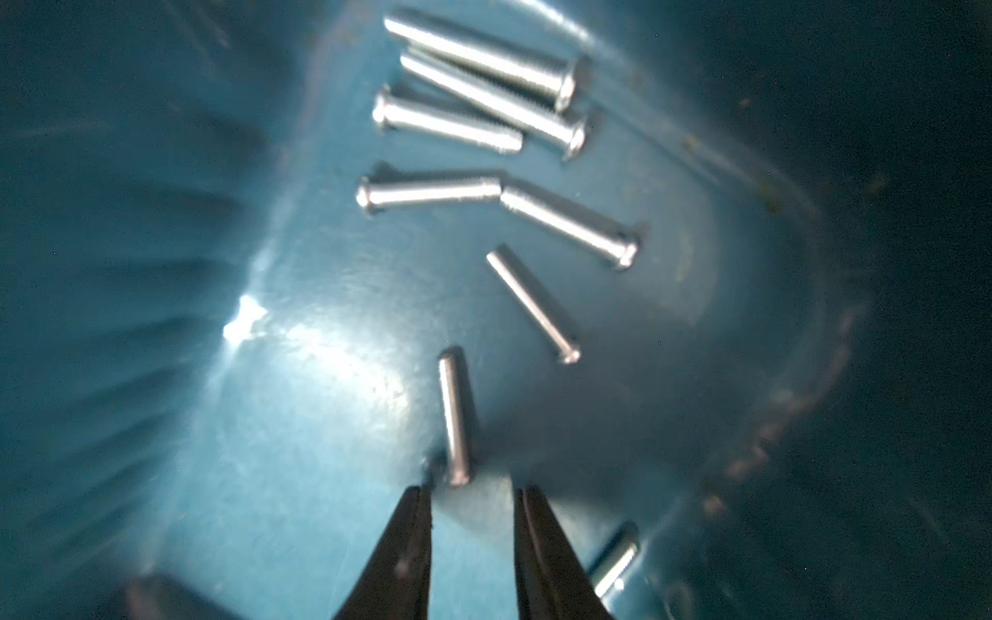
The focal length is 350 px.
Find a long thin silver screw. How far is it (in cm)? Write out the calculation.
Position in the image: (491, 97)
Endpoints: (404, 68), (584, 143)
Apparent size = √((584 − 404)² + (143 − 68)²) = 195 px
Real size ≈ 4.3 cm
Distance from the camera = focal length × real size / apparent size = 350 × 4.3 / 195 = 7.7 cm
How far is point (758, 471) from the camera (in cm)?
8.8
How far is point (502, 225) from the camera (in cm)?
8.5
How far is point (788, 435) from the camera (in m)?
0.086
